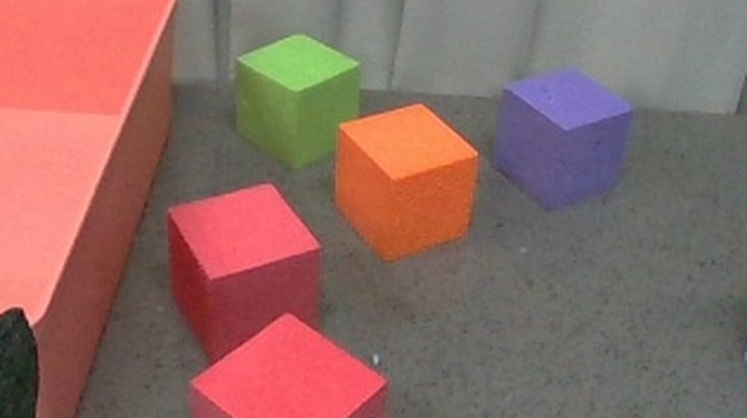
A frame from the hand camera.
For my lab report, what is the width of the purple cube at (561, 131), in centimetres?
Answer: 8.3 centimetres
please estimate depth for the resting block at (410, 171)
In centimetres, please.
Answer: 52.6 centimetres
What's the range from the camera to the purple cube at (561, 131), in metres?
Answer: 0.574 metres
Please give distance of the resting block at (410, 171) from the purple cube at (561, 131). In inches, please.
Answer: 4.3 inches
